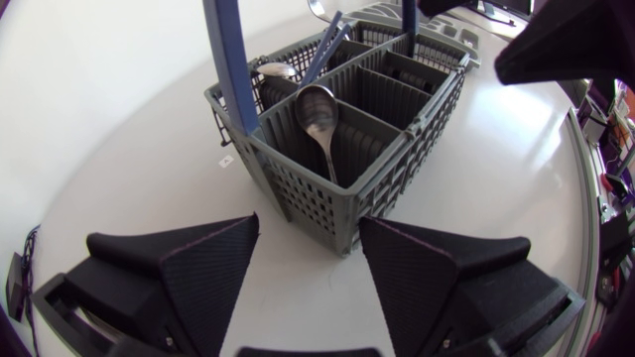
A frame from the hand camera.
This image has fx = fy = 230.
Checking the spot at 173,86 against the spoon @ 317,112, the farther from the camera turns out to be the spot at 173,86.
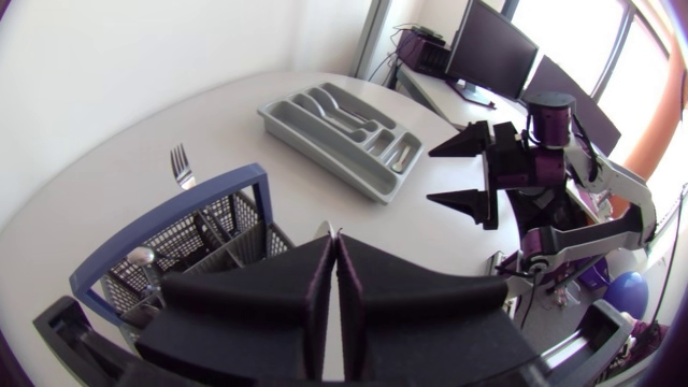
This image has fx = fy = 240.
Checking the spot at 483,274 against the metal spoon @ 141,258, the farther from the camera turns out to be the spot at 483,274.
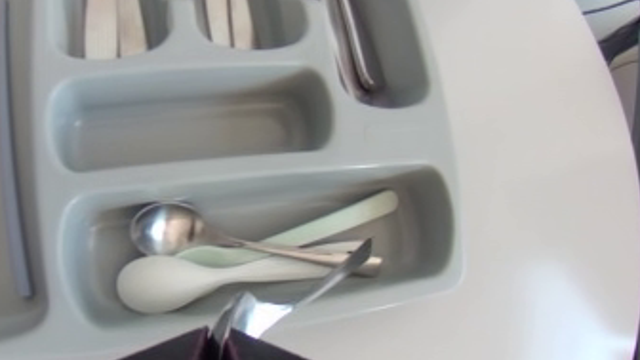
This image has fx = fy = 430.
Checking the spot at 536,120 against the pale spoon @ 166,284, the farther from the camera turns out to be the spot at 536,120.
